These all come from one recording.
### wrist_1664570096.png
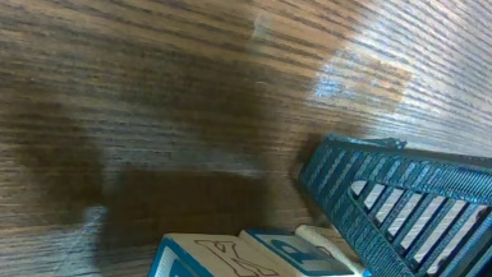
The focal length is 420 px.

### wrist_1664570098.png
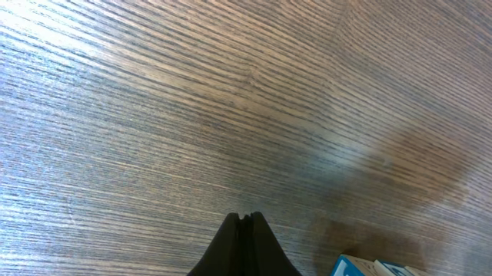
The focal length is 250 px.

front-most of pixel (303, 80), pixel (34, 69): Pixel (34, 69)
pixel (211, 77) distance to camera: 118 mm
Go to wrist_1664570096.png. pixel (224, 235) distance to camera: 132 mm
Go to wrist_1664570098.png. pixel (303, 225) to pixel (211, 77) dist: 101 mm
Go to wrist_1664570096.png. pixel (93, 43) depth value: 87 mm
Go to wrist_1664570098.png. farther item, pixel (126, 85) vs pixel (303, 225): Pixel (303, 225)
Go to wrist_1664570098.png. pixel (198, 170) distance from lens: 125 mm
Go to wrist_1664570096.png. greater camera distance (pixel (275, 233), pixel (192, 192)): Pixel (275, 233)
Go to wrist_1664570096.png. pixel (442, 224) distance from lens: 124 mm
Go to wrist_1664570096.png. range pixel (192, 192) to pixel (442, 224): 72 mm
